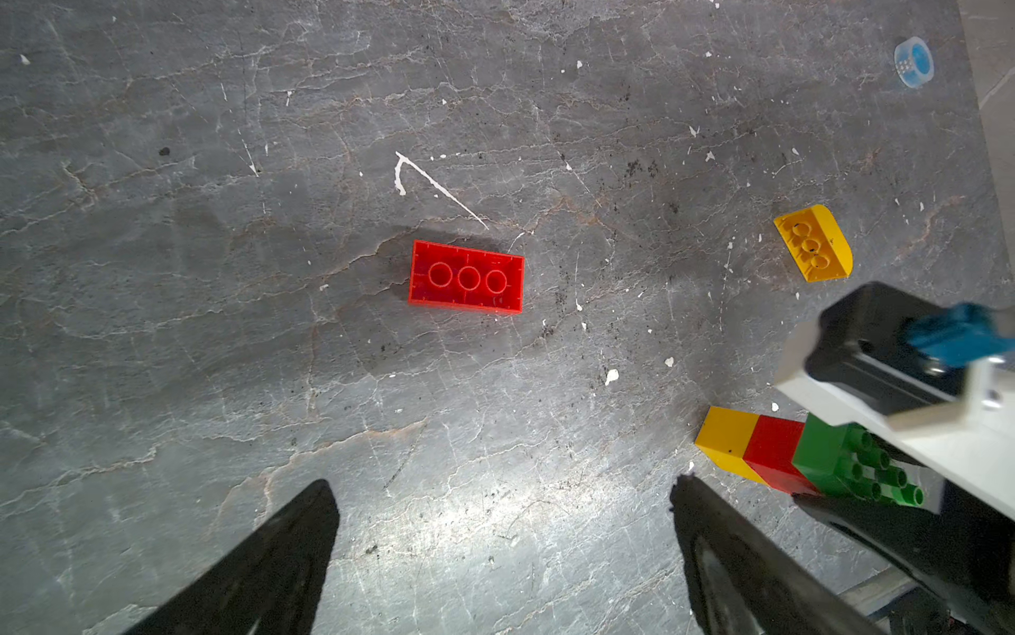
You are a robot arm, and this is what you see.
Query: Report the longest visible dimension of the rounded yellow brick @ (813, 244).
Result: about 2.6 inches
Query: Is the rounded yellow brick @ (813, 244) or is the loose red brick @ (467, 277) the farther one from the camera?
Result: the rounded yellow brick
